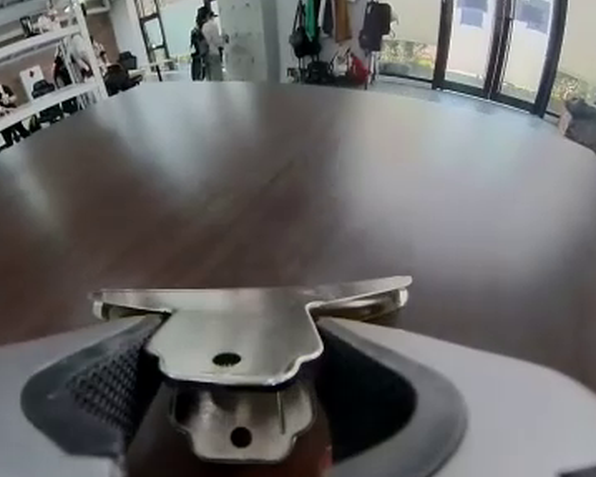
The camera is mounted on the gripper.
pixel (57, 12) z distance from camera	81 centimeters
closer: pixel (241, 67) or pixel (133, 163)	Pixel (133, 163)
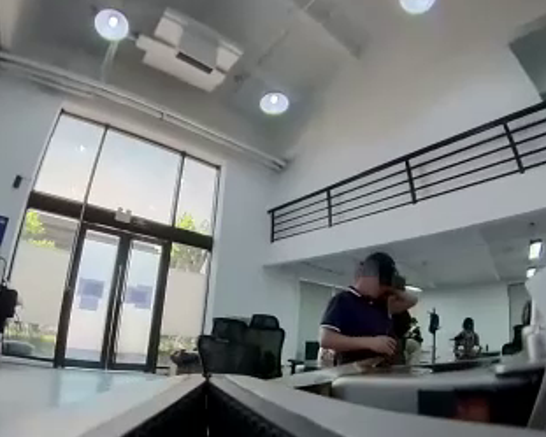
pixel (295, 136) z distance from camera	623 centimeters
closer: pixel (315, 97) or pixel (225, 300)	Pixel (225, 300)
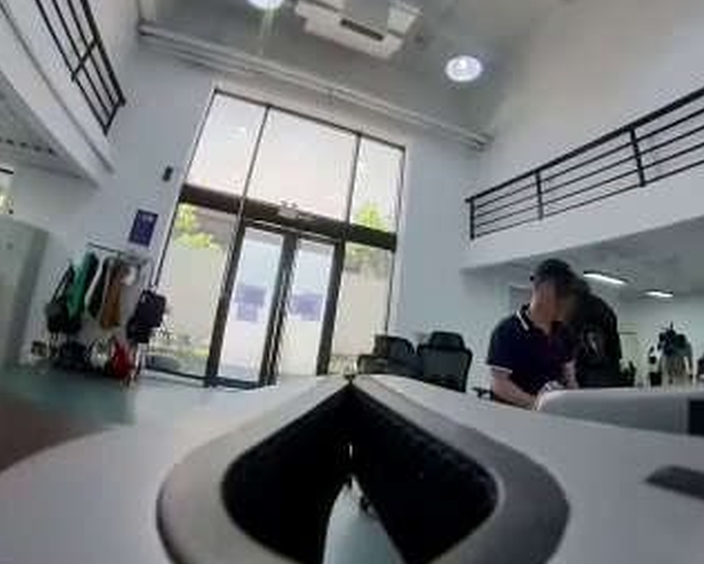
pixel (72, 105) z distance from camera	244 centimeters
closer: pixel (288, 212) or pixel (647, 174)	Pixel (647, 174)
